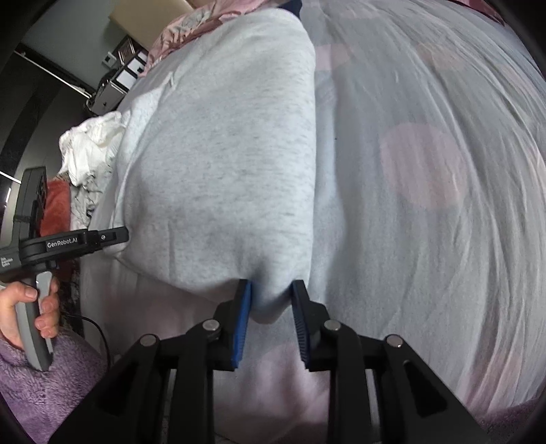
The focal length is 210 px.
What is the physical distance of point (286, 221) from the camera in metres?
0.102

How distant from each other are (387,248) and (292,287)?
58 mm

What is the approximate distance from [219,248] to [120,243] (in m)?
0.152

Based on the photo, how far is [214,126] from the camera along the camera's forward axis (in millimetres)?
126

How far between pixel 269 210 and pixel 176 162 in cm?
8.4

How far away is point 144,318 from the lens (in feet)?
0.611

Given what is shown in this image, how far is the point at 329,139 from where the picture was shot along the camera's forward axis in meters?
0.138

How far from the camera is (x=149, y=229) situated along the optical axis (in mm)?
145

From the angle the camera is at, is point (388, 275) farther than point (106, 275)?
No

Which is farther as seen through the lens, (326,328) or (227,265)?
(227,265)

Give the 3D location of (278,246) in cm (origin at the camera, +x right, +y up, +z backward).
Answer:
(0.4, -1.1, -10.1)

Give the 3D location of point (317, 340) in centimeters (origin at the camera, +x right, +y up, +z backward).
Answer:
(1.8, -4.4, -6.7)

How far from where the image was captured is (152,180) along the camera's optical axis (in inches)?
5.69

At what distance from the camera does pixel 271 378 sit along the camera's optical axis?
0.370 feet

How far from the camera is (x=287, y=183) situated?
0.105 metres

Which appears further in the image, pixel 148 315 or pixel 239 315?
pixel 148 315

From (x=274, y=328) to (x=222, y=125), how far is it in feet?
0.448
